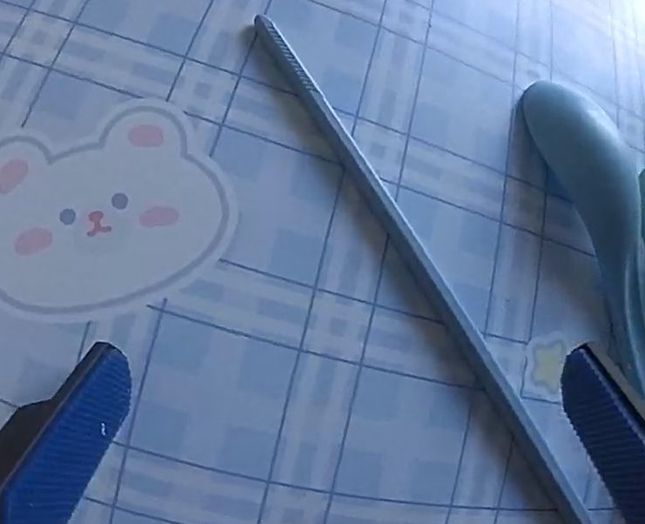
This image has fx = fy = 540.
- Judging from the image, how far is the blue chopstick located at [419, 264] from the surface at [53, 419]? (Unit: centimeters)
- Looks like 9.7 cm.
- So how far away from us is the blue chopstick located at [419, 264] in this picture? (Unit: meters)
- Roughly 0.142 m from the viewpoint.
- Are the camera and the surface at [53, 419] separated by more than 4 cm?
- yes
